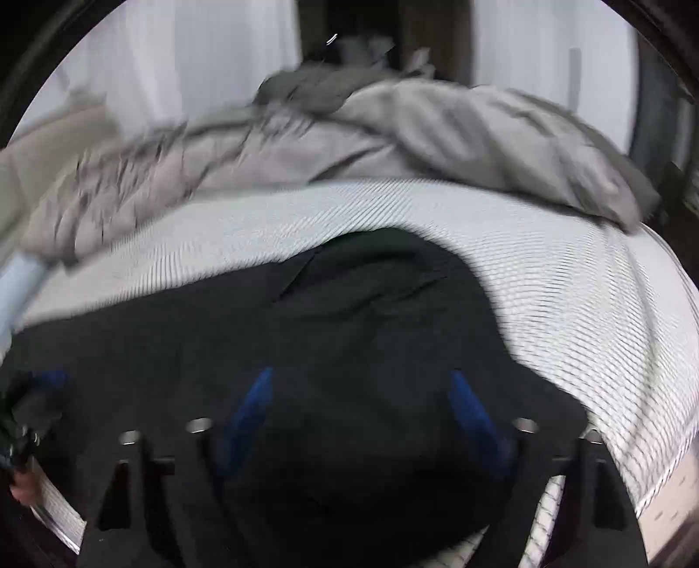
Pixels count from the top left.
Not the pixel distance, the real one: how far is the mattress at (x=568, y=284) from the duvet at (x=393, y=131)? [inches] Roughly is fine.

18 in.

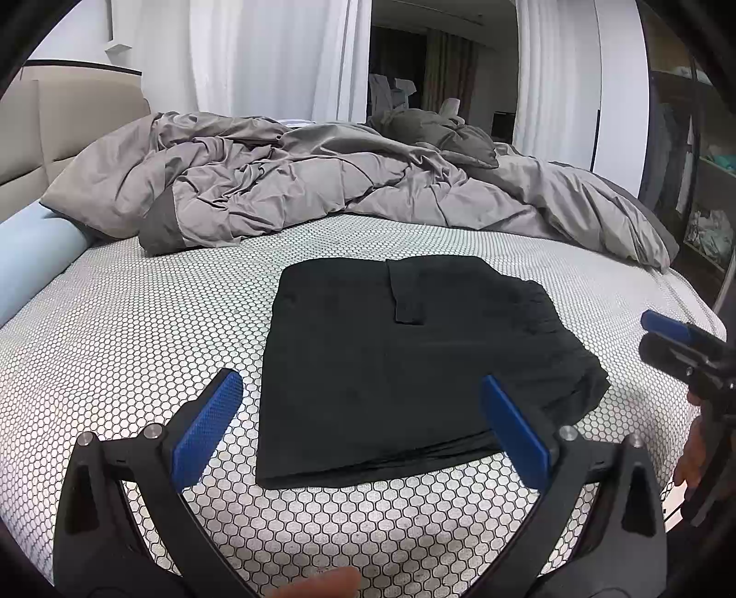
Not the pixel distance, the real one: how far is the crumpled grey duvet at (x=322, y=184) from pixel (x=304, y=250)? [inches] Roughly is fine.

8 in.

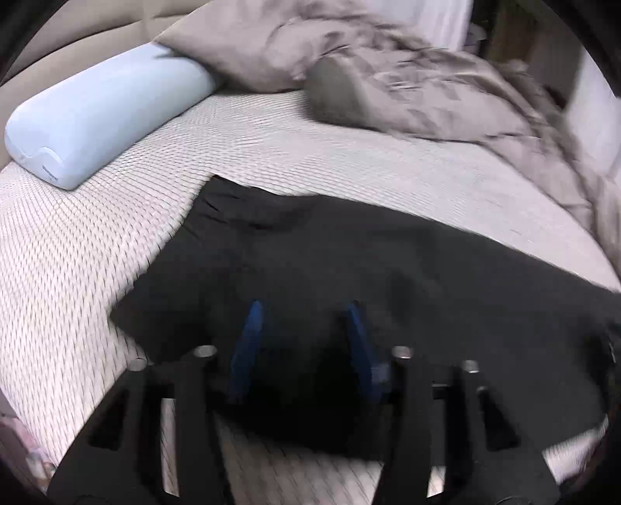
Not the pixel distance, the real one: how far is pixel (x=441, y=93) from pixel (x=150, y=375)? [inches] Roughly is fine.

27 in.

